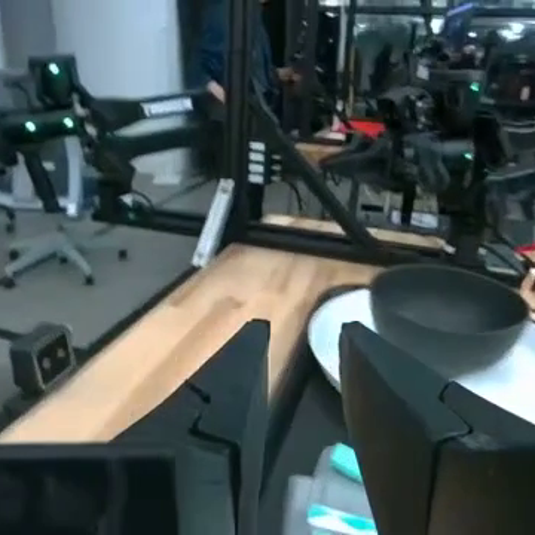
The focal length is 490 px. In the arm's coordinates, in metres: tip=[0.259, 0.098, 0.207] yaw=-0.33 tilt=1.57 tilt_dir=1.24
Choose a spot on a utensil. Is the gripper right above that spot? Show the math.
Utensil: pixel (451, 314)
Going straight down, the gripper lands: below the image
Error right in the image ≈ 0.183 m
Error up in the image ≈ 0.361 m
Image right, in the arm's axes = (cos(yaw), sin(yaw)) = (cos(-0.33), sin(-0.33)) = (0.946, -0.324)
Image up, in the arm's axes = (-sin(yaw), cos(yaw)) = (0.324, 0.946)
Move = error right * image right + error up * image up = 0.183 * (0.946, -0.324) + 0.361 * (0.324, 0.946) = (0.290, 0.282) m
Target = tip + move = (0.259, 0.098) + (0.290, 0.282) = (0.549, 0.380) m
Length of the move = sqrt(0.290^2 + 0.282^2) = 0.405 m
Lined up (within 0.02 m)? 0.405 >= 0.02, so no
